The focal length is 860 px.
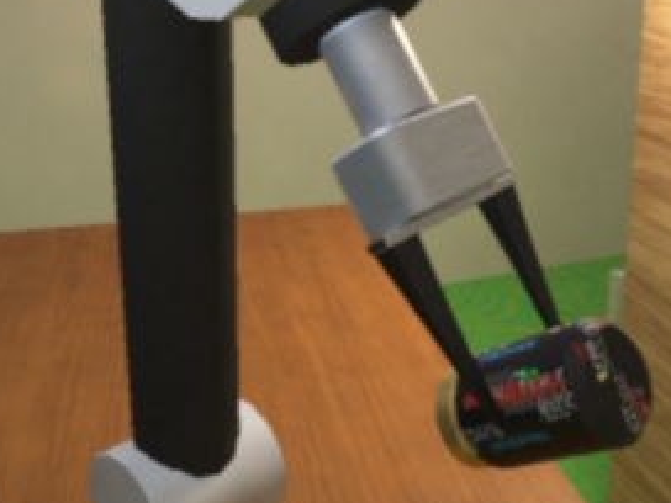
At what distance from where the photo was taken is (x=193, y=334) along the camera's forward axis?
63.0cm

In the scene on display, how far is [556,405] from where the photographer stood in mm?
386

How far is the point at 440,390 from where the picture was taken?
455mm

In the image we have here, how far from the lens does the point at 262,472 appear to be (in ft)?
2.339

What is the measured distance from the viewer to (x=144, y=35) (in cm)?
54.4

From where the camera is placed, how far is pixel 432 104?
42.2cm
